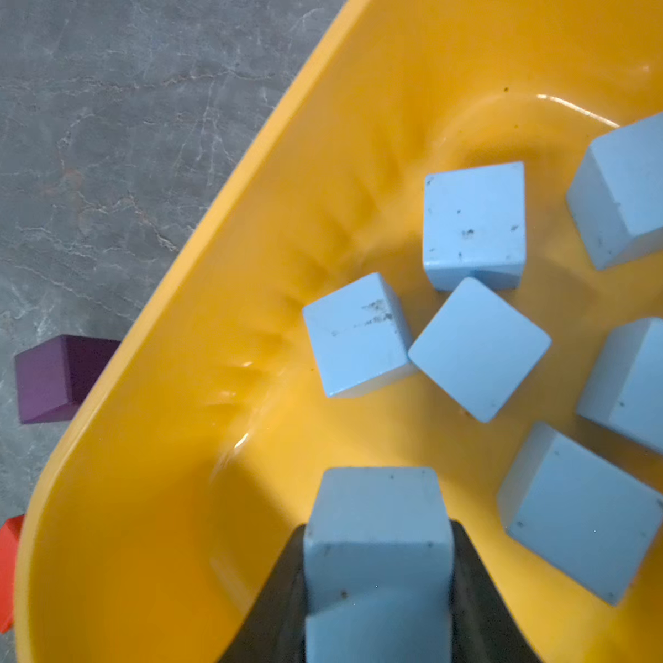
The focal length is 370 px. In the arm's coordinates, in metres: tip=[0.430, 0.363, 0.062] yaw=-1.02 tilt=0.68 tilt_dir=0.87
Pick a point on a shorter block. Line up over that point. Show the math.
Shorter block: at (579, 512)
Where the gripper would land: (376, 540)
Gap right in the picture ≈ 0.051 m
Gap up in the picture ≈ 0.006 m
Picture right, in the arm's axes = (cos(yaw), sin(yaw)) = (cos(-1.02), sin(-1.02)) = (0.523, -0.852)
Picture up, in the arm's axes = (-sin(yaw), cos(yaw)) = (0.852, 0.523)
Move = gap right · picture right + gap up · picture up = 0.051 · (0.523, -0.852) + 0.006 · (0.852, 0.523) = (0.032, -0.040) m
Goal = tip + move = (0.430, 0.363) + (0.032, -0.040) = (0.462, 0.323) m
Length of the move = √(0.032² + (-0.040)²) = 0.051 m
Already lined up (within 0.02 m)? 0.051 ≥ 0.02, so no
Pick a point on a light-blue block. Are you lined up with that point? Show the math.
Light-blue block: at (660, 178)
Where the gripper would land: (376, 540)
Gap right in the picture ≈ 0.076 m
Gap up in the picture ≈ 0.089 m
Picture right, in the arm's axes = (cos(yaw), sin(yaw)) = (cos(-1.02), sin(-1.02)) = (0.523, -0.852)
Picture up, in the arm's axes = (-sin(yaw), cos(yaw)) = (0.852, 0.523)
Move = gap right · picture right + gap up · picture up = 0.076 · (0.523, -0.852) + 0.089 · (0.852, 0.523) = (0.116, -0.018) m
Goal = tip + move = (0.430, 0.363) + (0.116, -0.018) = (0.546, 0.345) m
Length of the move = √(0.116² + (-0.018)²) = 0.117 m
Lined up (within 0.02 m)? 0.117 ≥ 0.02, so no
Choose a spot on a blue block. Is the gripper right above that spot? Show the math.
Blue block: at (476, 199)
Where the gripper would land: (376, 540)
Gap right in the picture ≈ 0.027 m
Gap up in the picture ≈ 0.090 m
Picture right, in the arm's axes = (cos(yaw), sin(yaw)) = (cos(-1.02), sin(-1.02)) = (0.523, -0.852)
Picture up, in the arm's axes = (-sin(yaw), cos(yaw)) = (0.852, 0.523)
Move = gap right · picture right + gap up · picture up = 0.027 · (0.523, -0.852) + 0.090 · (0.852, 0.523) = (0.091, 0.024) m
Goal = tip + move = (0.430, 0.363) + (0.091, 0.024) = (0.521, 0.387) m
Length of the move = √(0.091² + 0.024²) = 0.094 m
Lined up (within 0.02 m)? 0.094 ≥ 0.02, so no
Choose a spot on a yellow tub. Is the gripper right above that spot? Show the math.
Yellow tub: at (204, 438)
Where the gripper would land: (376, 540)
Gap right in the picture ≈ -0.076 m
Gap up in the picture ≈ 0.019 m
Picture right, in the arm's axes = (cos(yaw), sin(yaw)) = (cos(-1.02), sin(-1.02)) = (0.523, -0.852)
Picture up, in the arm's axes = (-sin(yaw), cos(yaw)) = (0.852, 0.523)
Move = gap right · picture right + gap up · picture up = -0.076 · (0.523, -0.852) + 0.019 · (0.852, 0.523) = (-0.024, 0.075) m
Goal = tip + move = (0.430, 0.363) + (-0.024, 0.075) = (0.406, 0.438) m
Length of the move = √((-0.024)² + 0.075²) = 0.079 m
Lined up (within 0.02 m)? 0.079 ≥ 0.02, so no
